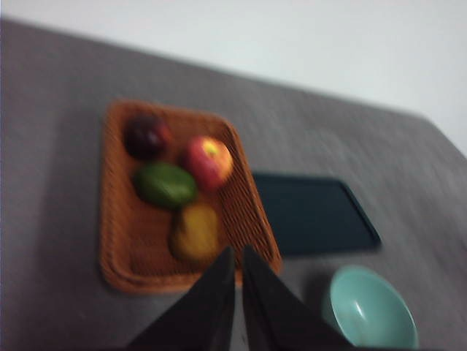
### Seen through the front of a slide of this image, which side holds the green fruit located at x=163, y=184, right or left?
Left

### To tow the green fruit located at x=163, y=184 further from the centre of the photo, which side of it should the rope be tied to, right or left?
Left

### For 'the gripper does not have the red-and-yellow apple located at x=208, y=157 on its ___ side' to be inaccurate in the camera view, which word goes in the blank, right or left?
Left

